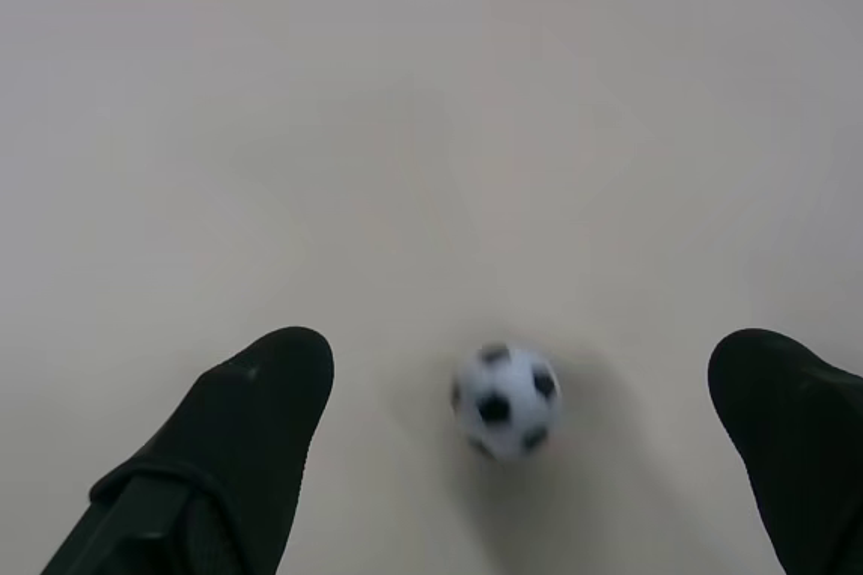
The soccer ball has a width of 0.022 meters.
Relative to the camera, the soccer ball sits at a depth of 0.120 meters.
